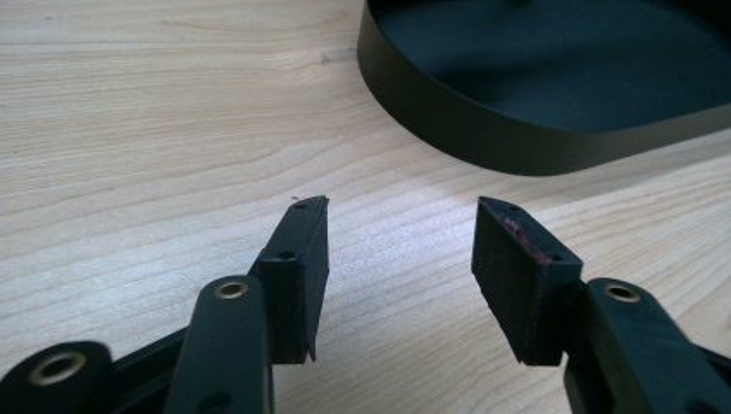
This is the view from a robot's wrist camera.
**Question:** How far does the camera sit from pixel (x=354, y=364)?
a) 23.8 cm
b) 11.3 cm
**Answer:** b

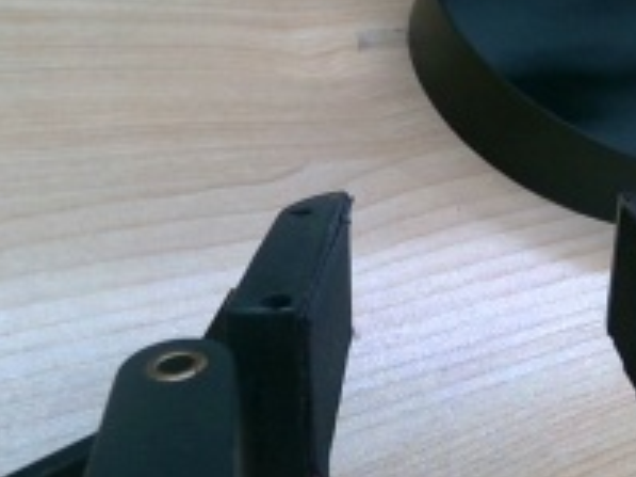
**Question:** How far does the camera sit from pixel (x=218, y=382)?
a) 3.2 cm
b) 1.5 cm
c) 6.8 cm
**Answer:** c

